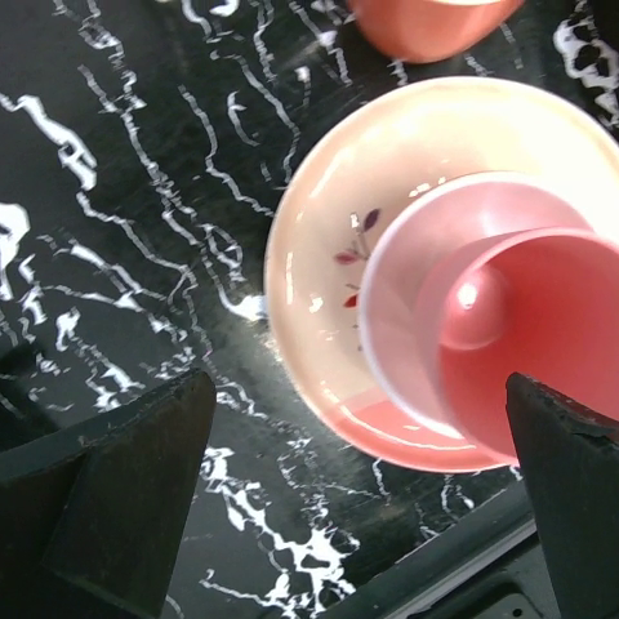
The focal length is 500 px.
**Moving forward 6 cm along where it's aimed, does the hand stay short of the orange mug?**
yes

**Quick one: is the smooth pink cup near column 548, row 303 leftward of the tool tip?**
no

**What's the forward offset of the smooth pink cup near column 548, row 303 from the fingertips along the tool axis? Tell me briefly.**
Estimated 7.3 cm.

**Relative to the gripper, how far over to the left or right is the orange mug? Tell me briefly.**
1.9 cm right, roughly.

